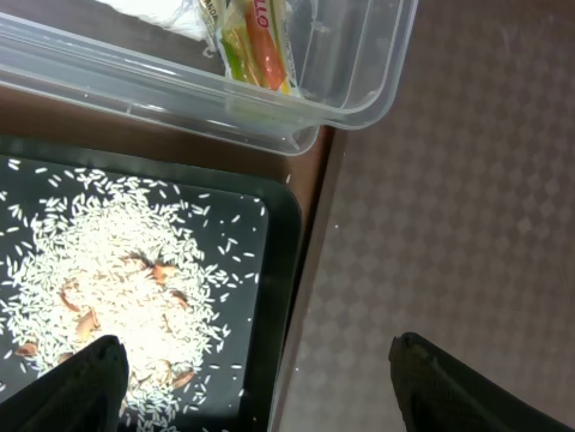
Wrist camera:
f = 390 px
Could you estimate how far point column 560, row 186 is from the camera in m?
0.328 metres
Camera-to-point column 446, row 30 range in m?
0.292 metres
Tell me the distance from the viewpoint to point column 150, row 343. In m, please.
0.239 metres
